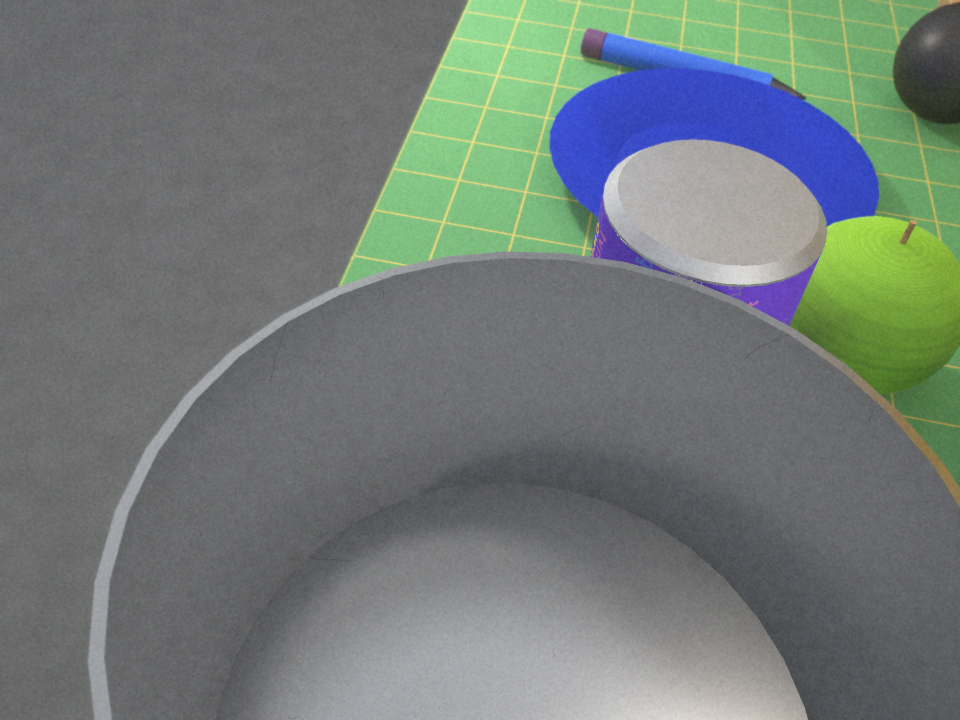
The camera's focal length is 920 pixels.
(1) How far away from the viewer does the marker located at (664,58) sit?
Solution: About 548 mm
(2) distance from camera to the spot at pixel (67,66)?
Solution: About 2146 mm
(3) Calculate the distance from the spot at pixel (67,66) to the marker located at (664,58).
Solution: About 1991 mm
